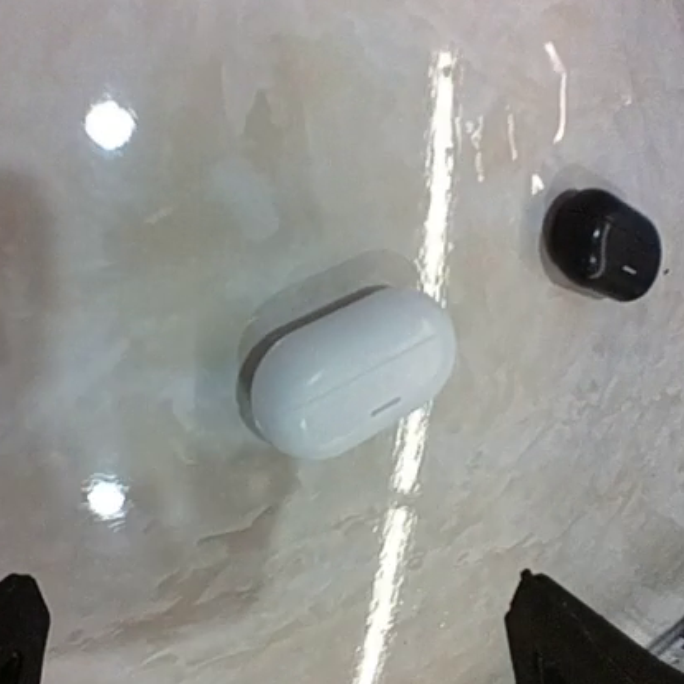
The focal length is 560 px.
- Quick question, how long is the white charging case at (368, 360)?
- 65mm
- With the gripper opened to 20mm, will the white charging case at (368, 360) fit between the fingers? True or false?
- false
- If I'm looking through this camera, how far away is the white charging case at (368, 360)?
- 153mm
